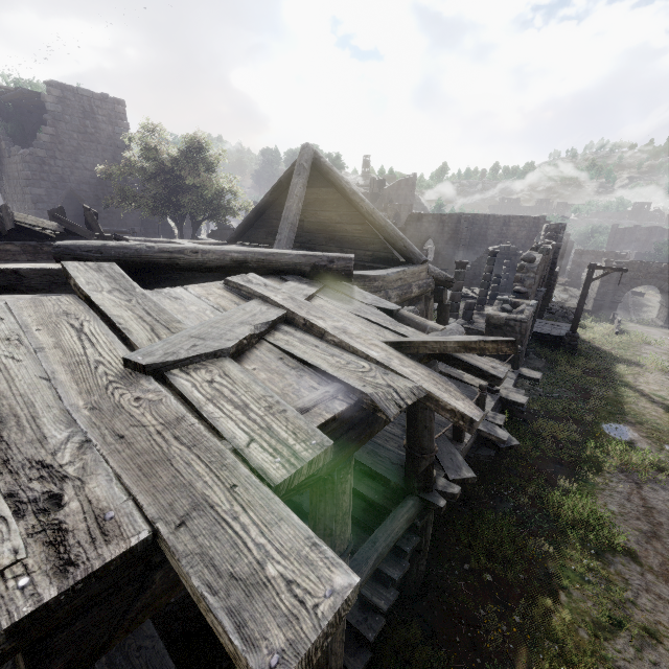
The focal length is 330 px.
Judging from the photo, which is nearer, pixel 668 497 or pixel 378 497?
pixel 378 497

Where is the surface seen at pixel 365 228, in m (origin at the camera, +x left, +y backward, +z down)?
(-0.92, -9.94, -3.15)

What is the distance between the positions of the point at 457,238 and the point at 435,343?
135 feet

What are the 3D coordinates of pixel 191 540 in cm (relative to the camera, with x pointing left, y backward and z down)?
(60, -140, 86)

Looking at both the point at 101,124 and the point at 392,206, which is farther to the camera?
the point at 392,206

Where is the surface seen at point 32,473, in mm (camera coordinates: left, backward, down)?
(1367, -1517, 628)

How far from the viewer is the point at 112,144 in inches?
865

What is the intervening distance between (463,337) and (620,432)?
1108 centimetres

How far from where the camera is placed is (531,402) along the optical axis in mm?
12477

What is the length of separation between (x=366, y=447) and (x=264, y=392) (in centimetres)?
446

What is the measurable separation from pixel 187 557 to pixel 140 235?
2823cm

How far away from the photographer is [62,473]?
1.55m

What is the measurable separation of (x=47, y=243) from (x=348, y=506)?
8.98 meters

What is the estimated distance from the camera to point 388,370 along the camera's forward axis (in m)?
2.93

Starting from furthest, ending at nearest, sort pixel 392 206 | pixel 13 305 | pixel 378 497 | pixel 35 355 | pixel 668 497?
pixel 392 206 → pixel 668 497 → pixel 378 497 → pixel 13 305 → pixel 35 355

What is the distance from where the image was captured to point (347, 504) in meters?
3.26

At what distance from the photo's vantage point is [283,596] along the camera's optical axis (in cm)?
130

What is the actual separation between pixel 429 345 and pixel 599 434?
430 inches

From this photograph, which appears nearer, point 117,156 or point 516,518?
point 516,518

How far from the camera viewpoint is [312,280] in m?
5.14

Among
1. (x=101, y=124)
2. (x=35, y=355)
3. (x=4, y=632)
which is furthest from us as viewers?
(x=101, y=124)

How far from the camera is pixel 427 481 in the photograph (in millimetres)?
5262

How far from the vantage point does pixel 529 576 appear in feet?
20.7
